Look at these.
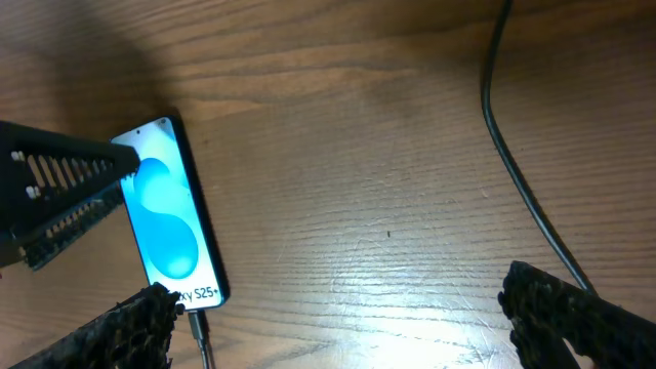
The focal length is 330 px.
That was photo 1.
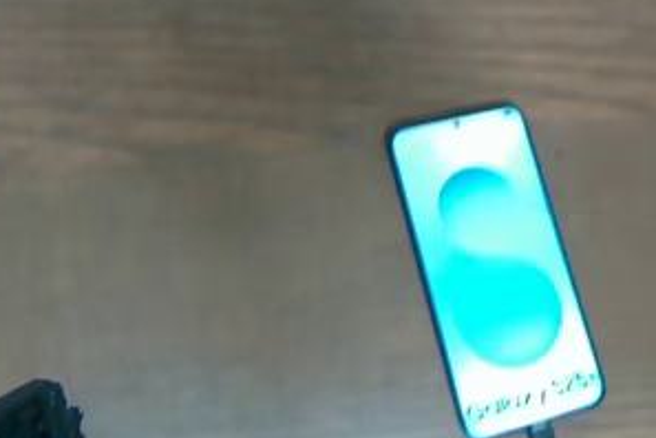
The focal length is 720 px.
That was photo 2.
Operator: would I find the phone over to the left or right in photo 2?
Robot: right
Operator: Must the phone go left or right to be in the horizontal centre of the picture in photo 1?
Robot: right
